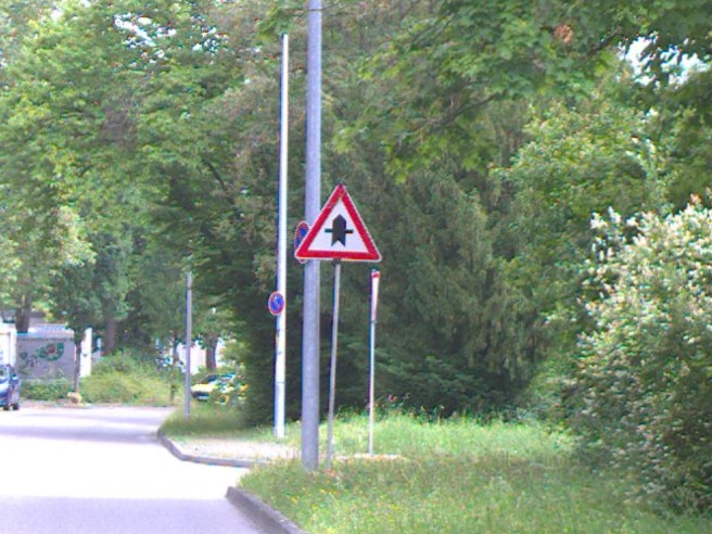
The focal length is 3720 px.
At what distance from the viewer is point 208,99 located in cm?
7788

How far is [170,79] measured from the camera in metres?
79.1

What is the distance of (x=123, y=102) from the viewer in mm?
79810

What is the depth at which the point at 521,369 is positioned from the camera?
70.1 m

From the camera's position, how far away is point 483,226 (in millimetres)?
68915

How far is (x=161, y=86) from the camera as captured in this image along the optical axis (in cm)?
7934

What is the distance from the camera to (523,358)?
2742 inches

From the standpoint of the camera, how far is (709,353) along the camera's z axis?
76.7 ft
